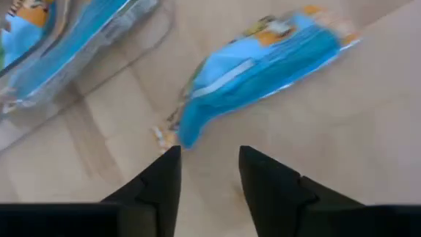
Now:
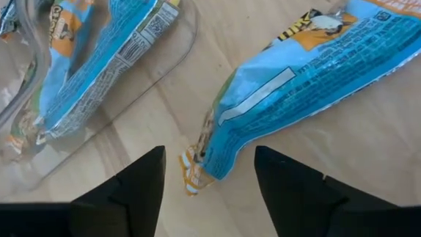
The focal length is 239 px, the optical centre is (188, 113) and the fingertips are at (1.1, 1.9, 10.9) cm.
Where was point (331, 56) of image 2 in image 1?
[280, 53]
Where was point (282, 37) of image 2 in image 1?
[244, 34]
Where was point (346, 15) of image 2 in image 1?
[292, 23]
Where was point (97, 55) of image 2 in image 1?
[79, 30]
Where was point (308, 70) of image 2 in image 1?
[263, 62]
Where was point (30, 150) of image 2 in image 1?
out of view
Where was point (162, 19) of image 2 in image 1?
[142, 5]
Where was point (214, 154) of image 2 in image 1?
[185, 125]
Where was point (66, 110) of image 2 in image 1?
[43, 80]
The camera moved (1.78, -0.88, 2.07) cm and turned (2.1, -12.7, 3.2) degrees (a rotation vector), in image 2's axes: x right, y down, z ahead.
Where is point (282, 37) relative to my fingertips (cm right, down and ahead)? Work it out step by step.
In image 1: (244, 34)
Lens distortion: small
With the camera's turn undone = (244, 34) rotated by (-2.1, 12.7, -3.2) degrees = (298, 33)
Disparity in x = 298 - 282 = 16 px
Pixels from centre = 298 - 188 = 110 px
Depth = (focal length * move right - pixels from centre * move ahead) / disparity = (239 * 1.78 - 110 * 2.07) / 16 = (425.42 - 227.7) / 16 = 197.72 / 16 = 12.4 cm
Right of the camera = (x - centre x) * depth / focal length = (282 - 188) * 12.4 / 239 = 4.9 cm
Down from the camera = (y - centre y) * depth / focal length = (37 - 113) * 12.4 / 239 = -3.9 cm
Offset = (right, down, depth) - fingertips = (4.9, -3.9, 12.4) - (1.1, 1.9, 10.9) = (3.8, -5.8, 1.5) cm
Is that point where the fingertips would close? no
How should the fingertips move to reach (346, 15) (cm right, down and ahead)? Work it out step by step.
In image 1: (292, 23)
Lens distortion: small
With the camera's turn undone = (292, 23) rotated by (-2.1, 12.7, -3.2) degrees = (355, 14)
Disparity in x = 355 - 346 = 9 px, too small to triangulate
Depth ≈ 10.8 cm
Right of the camera ≈ 7.3 cm
Down from the camera ≈ -4.5 cm
Offset = (right, down, depth) - fingertips = (7.3, -4.5, 10.8) - (1.1, 1.9, 10.9) = (6.2, -6.4, -0.1) cm
Is that point where the fingertips would close? no
